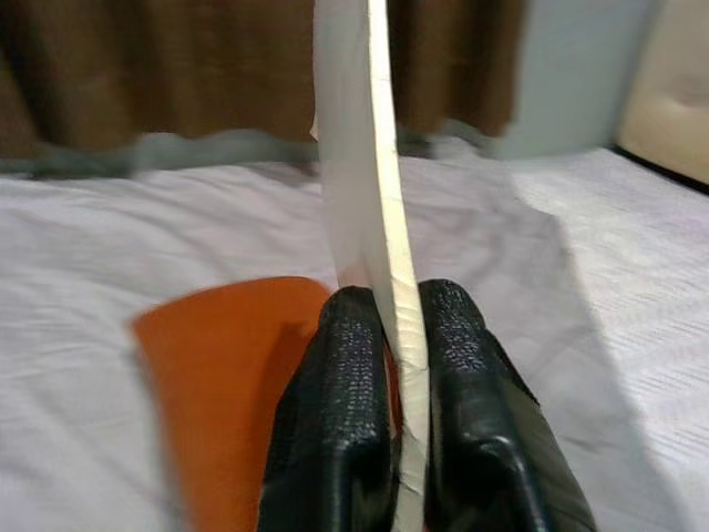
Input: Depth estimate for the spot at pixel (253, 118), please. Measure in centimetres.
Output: 86.0 centimetres.
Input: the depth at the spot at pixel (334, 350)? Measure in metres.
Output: 0.067 metres.
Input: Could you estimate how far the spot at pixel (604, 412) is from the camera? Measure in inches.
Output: 16.1 inches.
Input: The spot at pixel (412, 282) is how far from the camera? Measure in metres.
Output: 0.074 metres.
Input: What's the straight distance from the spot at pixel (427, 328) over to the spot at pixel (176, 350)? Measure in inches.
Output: 14.9 inches.
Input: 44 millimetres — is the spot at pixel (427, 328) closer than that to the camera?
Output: No.
